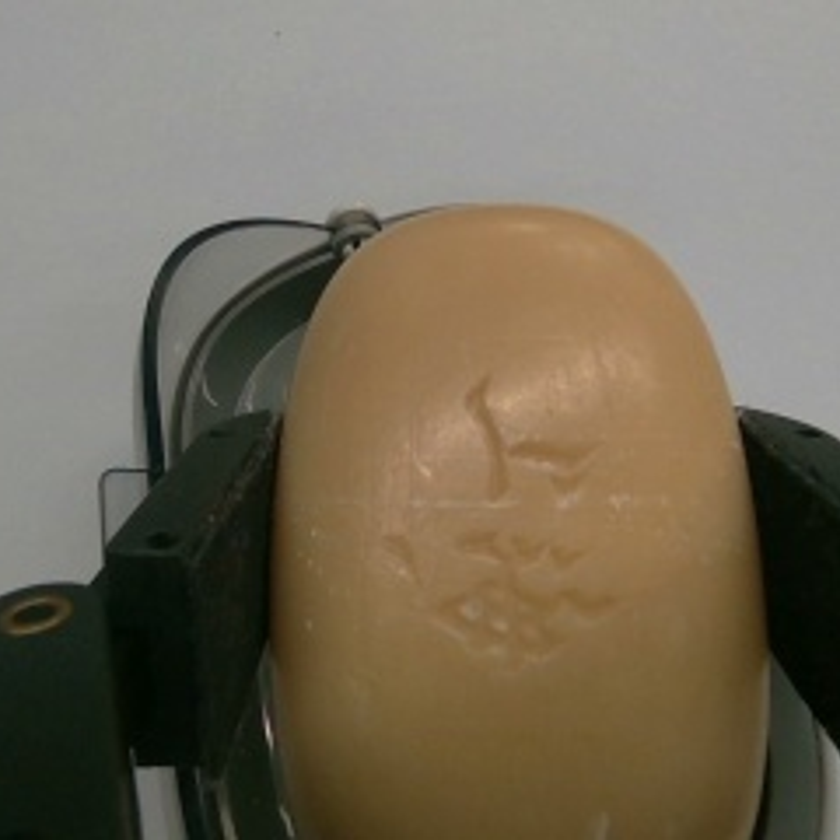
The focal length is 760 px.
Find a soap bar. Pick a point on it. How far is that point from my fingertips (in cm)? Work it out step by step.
Where the fingertips would meet: at (488, 470), depth: about 11.4 cm
Soap bar: at (519, 596), depth: about 7.5 cm
Ahead = object depth - fingertip depth = 7.5 - 11.4 = -3.9 cm
Right of the fingertips: about 0.0 cm
Down from the fingertips: about 1.0 cm
Straight-line distance = sqrt(ahead^2 + right^2 + down^2) = sqrt((-3.9)^2 + 0.0^2 + 1.0^2) = 4.0 cm
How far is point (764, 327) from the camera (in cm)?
19.6
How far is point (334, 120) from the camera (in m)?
0.223
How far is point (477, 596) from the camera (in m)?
0.075
